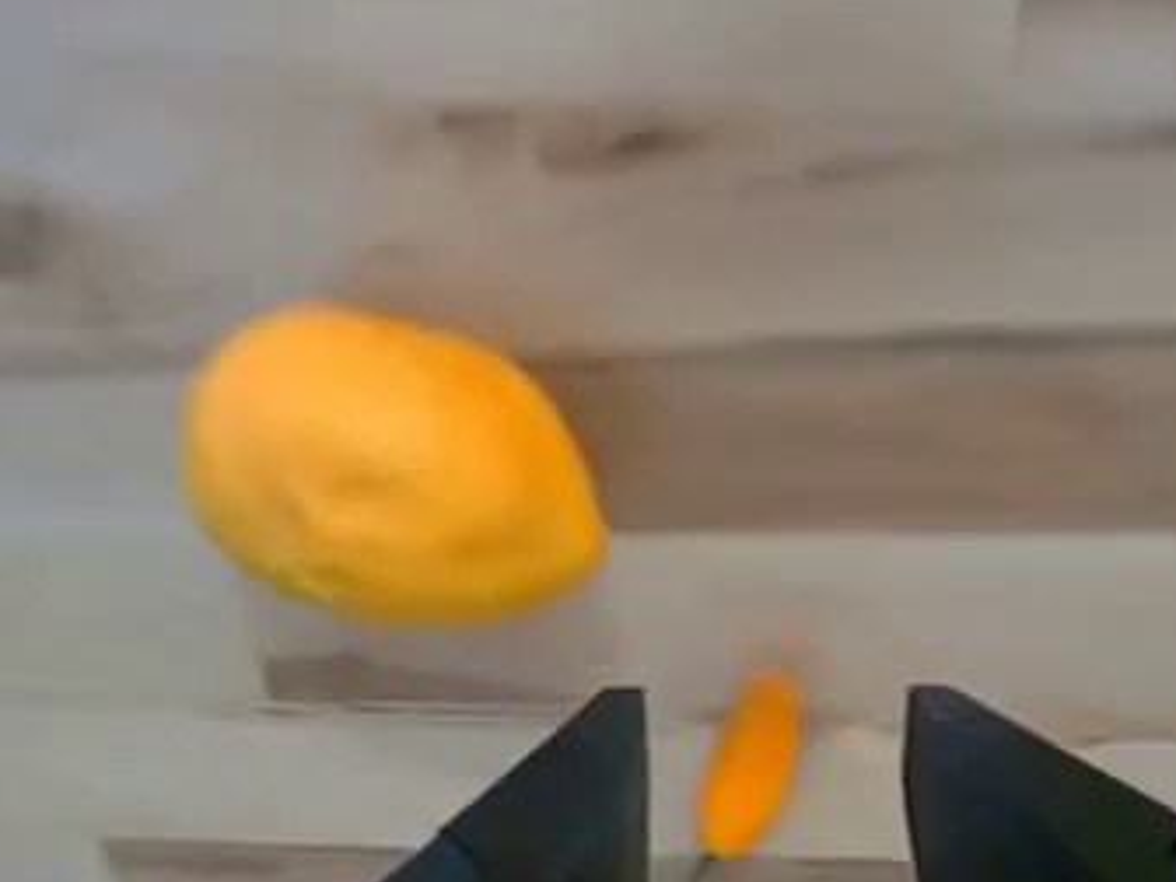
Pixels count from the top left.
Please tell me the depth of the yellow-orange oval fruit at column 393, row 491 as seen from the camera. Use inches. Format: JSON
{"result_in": 7}

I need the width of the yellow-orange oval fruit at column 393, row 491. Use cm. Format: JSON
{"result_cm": 7}

